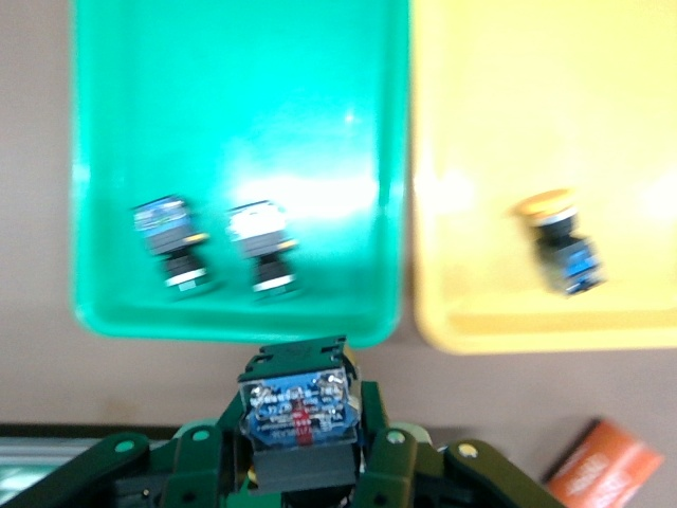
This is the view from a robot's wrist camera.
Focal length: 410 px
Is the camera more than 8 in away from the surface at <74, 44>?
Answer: Yes
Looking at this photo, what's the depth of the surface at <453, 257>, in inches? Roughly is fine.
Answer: 13 in
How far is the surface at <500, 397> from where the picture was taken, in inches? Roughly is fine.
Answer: 14 in
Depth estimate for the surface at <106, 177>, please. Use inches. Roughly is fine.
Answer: 13 in
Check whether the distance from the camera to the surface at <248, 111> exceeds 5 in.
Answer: Yes
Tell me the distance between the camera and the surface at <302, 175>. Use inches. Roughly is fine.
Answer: 13 in
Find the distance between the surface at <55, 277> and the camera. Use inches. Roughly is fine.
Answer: 13 in
